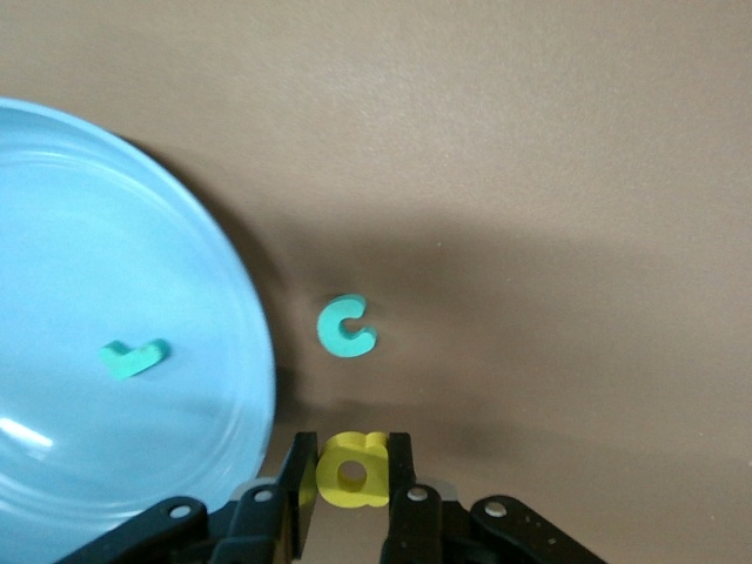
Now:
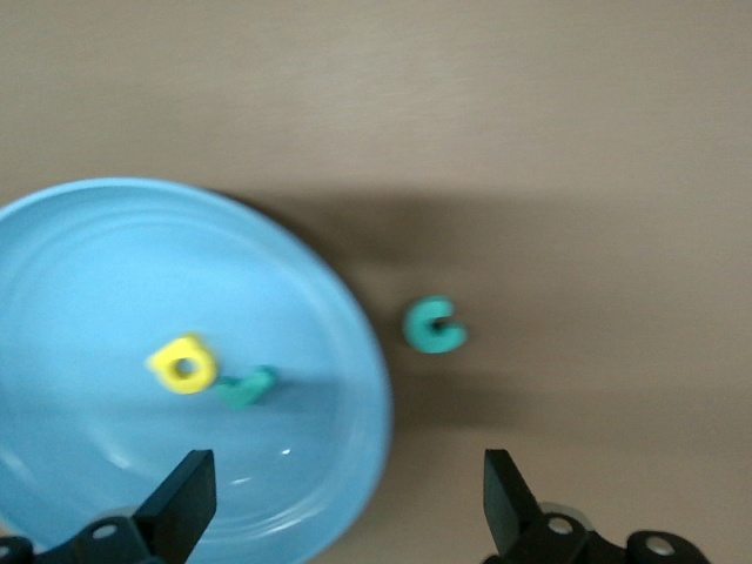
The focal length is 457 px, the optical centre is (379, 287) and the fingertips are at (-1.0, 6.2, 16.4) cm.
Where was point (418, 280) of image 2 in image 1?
[343, 274]
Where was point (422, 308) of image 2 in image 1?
[338, 305]
